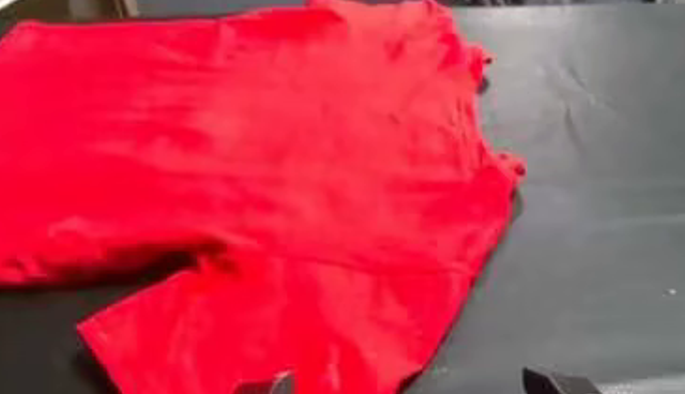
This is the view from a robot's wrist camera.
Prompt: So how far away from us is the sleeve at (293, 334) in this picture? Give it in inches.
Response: Roughly 12.0 inches.

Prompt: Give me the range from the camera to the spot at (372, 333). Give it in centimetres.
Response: Somewhere near 30.2 centimetres.

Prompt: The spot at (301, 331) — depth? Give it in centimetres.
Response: I'd say 30.5 centimetres.

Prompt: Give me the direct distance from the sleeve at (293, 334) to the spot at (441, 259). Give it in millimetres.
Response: Estimated: 94 millimetres.

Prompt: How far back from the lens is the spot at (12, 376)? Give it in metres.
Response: Maybe 0.312 metres.

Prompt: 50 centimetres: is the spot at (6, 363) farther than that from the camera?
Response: Nope

